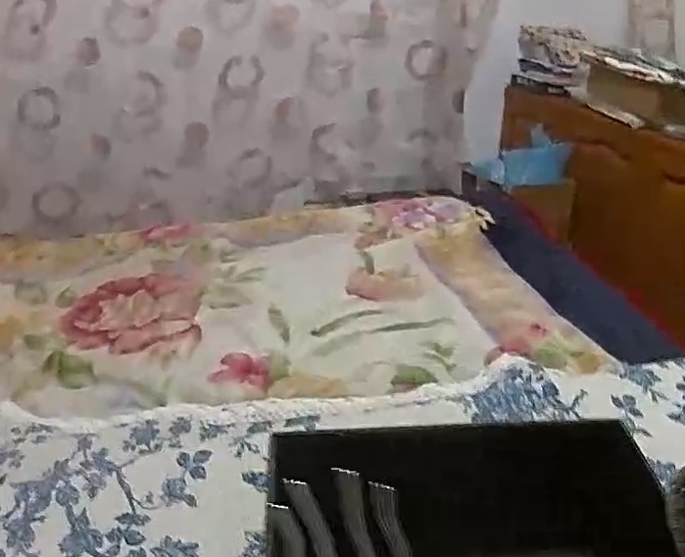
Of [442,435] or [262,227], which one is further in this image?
[262,227]

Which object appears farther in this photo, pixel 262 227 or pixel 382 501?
pixel 262 227

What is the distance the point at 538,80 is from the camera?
6.758ft

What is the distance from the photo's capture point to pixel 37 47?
162.8 centimetres

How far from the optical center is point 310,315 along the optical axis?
985 mm

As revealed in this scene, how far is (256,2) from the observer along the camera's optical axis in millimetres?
1804

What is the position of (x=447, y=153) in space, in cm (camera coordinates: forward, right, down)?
(219.3, 37.2, -47.5)

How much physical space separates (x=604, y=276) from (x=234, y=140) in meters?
1.26

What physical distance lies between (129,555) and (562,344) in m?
0.80

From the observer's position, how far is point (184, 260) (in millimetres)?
1173

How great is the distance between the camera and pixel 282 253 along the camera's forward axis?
120.4 cm

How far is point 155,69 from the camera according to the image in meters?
1.79

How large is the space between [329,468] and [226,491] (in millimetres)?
74

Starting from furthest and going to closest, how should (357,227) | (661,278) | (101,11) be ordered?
(101,11) > (661,278) > (357,227)

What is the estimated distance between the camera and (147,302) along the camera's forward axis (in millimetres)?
1030

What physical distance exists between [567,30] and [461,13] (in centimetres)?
47.4

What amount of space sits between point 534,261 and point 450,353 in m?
0.42

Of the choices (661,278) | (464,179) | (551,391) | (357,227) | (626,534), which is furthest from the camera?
(464,179)

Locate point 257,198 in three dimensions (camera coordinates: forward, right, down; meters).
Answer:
(2.079, -0.294, -0.285)

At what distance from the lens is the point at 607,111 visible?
170.4cm

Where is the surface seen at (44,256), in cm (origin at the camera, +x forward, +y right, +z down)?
(117.9, -62.9, -8.2)

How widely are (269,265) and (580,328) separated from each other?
1.906 ft

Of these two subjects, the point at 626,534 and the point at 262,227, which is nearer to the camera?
the point at 626,534
